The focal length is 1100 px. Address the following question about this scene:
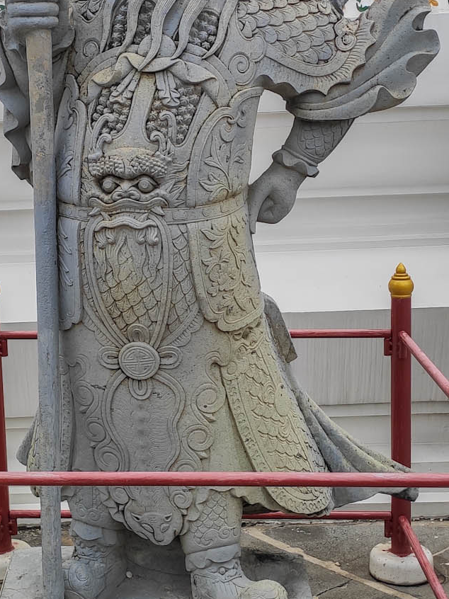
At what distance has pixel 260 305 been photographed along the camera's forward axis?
2.66 meters

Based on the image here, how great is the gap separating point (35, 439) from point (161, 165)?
0.82 m

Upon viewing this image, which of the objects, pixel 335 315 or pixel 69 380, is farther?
pixel 335 315

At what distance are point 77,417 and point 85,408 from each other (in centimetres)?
4

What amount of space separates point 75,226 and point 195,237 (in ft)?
0.91

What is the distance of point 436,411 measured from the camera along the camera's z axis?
404 cm

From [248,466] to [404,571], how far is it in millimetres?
986

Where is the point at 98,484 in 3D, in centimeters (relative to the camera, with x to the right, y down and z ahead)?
(-26, 38, 223)

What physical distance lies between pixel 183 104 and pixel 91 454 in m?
0.86

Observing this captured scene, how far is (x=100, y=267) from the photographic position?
98.0 inches

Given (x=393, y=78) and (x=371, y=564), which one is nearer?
(x=393, y=78)

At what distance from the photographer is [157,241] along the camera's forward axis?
247cm

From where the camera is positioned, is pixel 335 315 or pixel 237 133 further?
pixel 335 315

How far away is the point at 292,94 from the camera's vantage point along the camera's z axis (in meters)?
2.58

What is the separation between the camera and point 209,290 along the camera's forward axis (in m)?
2.52

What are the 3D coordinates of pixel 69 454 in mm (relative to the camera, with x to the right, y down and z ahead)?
(-369, 368, 2617)

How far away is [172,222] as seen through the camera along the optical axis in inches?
97.7

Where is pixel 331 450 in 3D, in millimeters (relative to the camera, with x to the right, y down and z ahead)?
(277, 394, 2899)

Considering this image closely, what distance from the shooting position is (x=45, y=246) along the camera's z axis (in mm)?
2409

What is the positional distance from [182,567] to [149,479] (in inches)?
31.7

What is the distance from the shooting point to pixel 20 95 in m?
2.50
